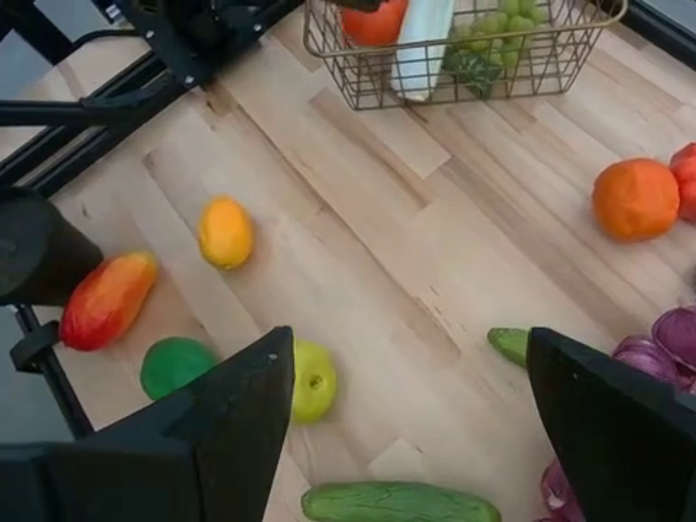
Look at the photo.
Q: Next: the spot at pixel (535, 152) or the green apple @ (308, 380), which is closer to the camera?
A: The green apple @ (308, 380).
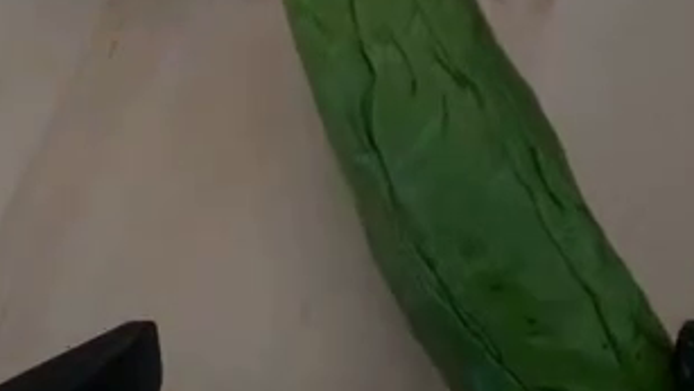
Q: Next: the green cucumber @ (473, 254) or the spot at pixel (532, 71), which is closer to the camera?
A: The green cucumber @ (473, 254).
